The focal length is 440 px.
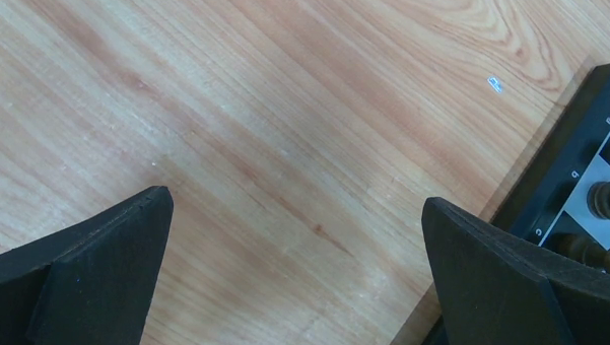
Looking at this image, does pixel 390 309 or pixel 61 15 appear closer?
pixel 61 15

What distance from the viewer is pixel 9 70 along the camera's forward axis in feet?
0.506

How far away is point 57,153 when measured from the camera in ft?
0.519

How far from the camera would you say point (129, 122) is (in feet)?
0.539

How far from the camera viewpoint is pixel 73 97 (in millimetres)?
159

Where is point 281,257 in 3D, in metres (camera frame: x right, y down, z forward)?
(-0.009, 0.034, 0.178)

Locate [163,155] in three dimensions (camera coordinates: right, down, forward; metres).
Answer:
(-0.054, -0.007, 0.167)

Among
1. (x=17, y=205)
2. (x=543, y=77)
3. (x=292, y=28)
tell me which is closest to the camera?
(x=17, y=205)

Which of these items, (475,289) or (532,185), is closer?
(475,289)

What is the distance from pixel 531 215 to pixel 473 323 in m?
0.100

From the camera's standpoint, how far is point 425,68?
0.194m

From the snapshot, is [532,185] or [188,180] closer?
[188,180]

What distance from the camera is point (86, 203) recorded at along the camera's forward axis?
16.1 cm

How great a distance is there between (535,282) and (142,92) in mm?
143

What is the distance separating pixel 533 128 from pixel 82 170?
0.647 feet

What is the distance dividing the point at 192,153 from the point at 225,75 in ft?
0.111

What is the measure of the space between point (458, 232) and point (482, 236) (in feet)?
0.043

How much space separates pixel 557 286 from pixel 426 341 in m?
0.124

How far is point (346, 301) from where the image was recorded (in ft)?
0.606

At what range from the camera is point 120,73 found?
163 mm

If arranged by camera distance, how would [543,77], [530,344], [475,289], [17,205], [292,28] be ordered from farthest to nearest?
1. [543,77]
2. [292,28]
3. [17,205]
4. [475,289]
5. [530,344]

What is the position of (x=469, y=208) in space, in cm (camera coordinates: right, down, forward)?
(7.4, 1.6, 19.9)

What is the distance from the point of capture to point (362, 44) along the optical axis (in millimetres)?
187
